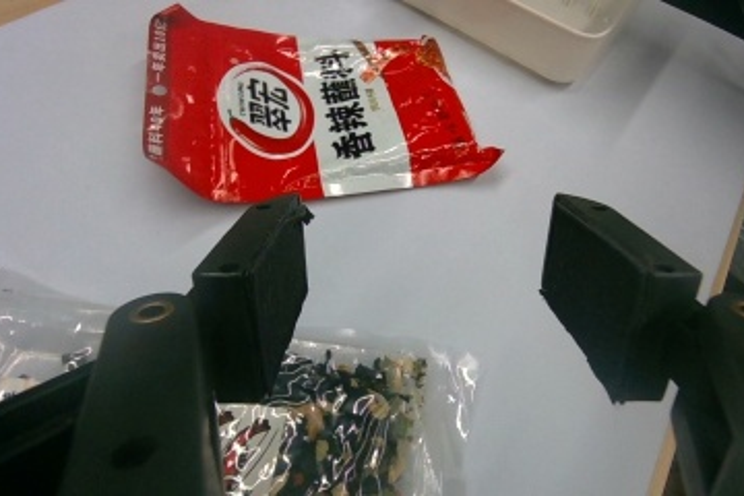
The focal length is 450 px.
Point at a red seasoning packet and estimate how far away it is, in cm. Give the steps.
Pixel: (282, 114)
Edge pixels: (147, 96), (475, 139)
Size in pixels = √((475 − 147)² + (139 − 96)²) = 331 px
Physical size ≈ 20.5 cm
Distance from the camera = focal length × physical size ÷ size in pixels = 450 × 20.5 ÷ 331 = 27.9 cm
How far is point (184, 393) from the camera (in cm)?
5.8
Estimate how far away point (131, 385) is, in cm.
5.9
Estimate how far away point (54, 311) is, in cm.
21.9
